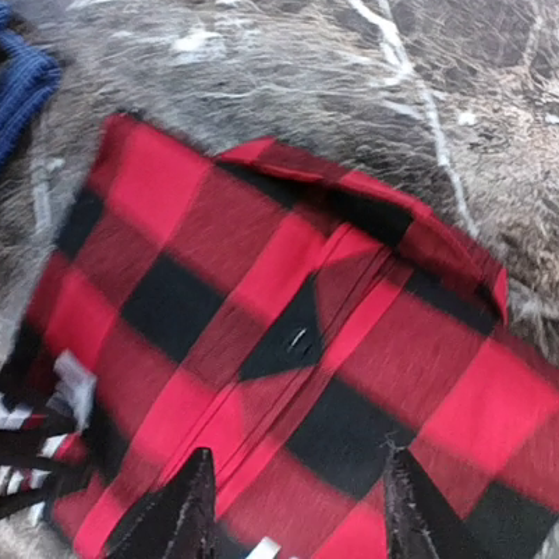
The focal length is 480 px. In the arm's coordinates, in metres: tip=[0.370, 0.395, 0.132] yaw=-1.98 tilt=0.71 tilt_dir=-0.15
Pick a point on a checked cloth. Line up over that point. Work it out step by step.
Checked cloth: at (269, 308)
Going straight down, the gripper lands at: (346, 413)
Offset right in the picture ≈ -0.031 m
Offset up in the picture ≈ 0.040 m
Picture right, in the arm's axes = (cos(yaw), sin(yaw)) = (cos(-1.98), sin(-1.98)) = (-0.398, -0.917)
Picture up, in the arm's axes = (-sin(yaw), cos(yaw)) = (0.917, -0.398)
Move = offset right × picture right + offset up × picture up = -0.031 × (-0.398, -0.917) + 0.040 × (0.917, -0.398) = (0.049, 0.013) m
Target = tip + move = (0.370, 0.395) + (0.049, 0.013) = (0.419, 0.408) m
Length of the move = √(0.049² + 0.013²) = 0.051 m
Already lined up (within 0.02 m)? 0.051 ≥ 0.02, so no
